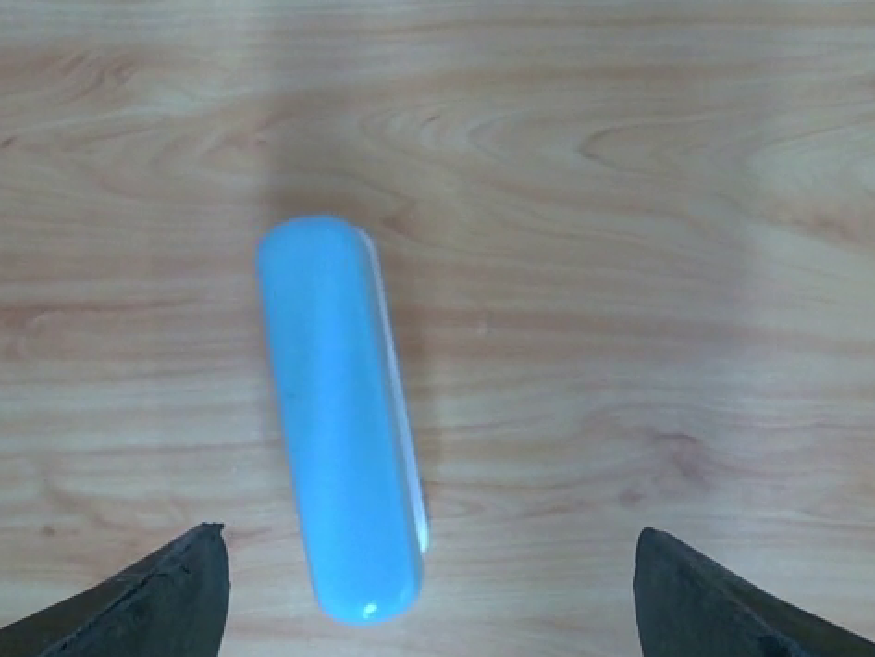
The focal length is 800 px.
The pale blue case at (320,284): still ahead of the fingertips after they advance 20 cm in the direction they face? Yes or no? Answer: No
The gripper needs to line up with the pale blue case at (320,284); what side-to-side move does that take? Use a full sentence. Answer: The arm's lateral step to align the jaws with the pale blue case at (320,284) is 2.7 cm to the left.
